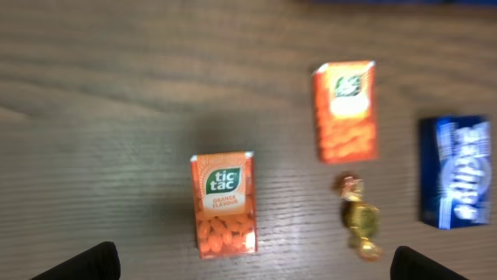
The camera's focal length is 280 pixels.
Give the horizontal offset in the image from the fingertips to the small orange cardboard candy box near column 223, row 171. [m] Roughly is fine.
0.02 m left
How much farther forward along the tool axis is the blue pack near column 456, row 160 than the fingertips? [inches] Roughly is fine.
4 in
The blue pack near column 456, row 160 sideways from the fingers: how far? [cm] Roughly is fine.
13 cm right
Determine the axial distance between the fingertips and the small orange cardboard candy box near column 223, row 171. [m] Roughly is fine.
0.08 m
